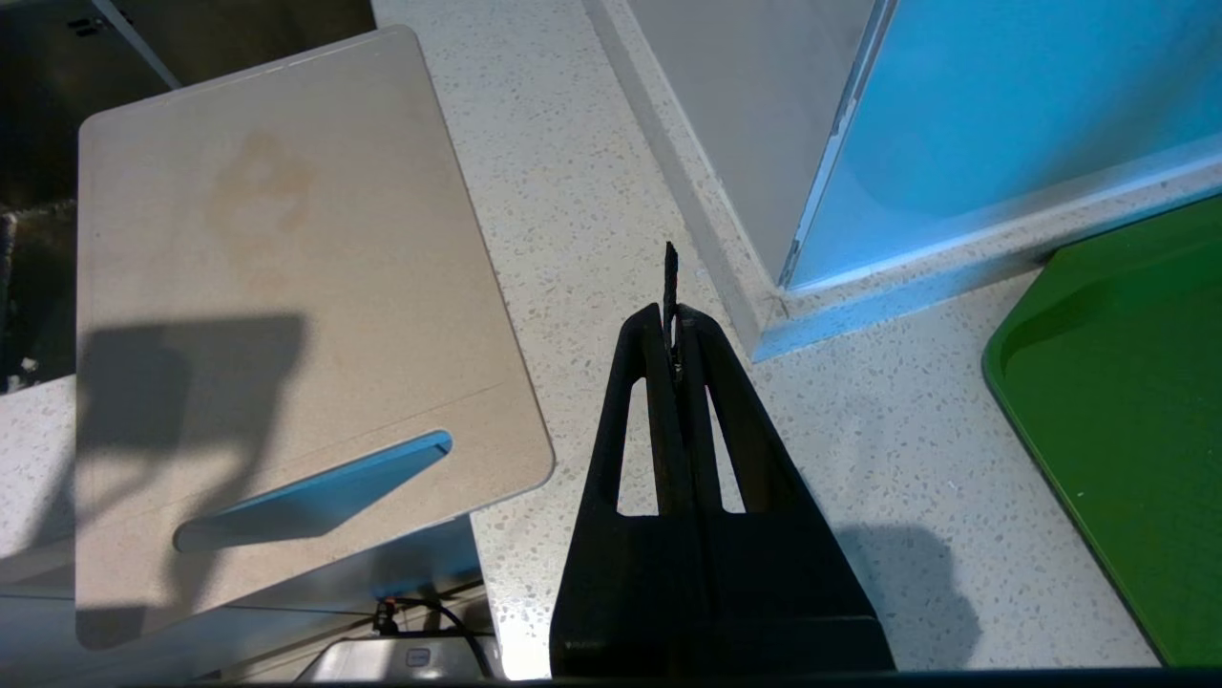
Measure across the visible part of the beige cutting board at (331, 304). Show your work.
True span ~ 24.7 cm
Edge pixels: (79, 388), (486, 254)
Span in the image = sqrt((486 - 79)**2 + (388 - 254)**2) = 428 px
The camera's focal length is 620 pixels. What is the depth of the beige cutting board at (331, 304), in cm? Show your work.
Distance = focal length * true span / span in the image = 620 * 24.7 / 428 = 35.8 cm
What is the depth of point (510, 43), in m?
0.478
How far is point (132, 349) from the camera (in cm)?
36.1
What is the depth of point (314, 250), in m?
0.387
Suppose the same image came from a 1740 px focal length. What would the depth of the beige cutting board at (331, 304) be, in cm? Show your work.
Distance = focal length * true span / span in the image = 1740 * 24.7 / 428 = 100.4 cm
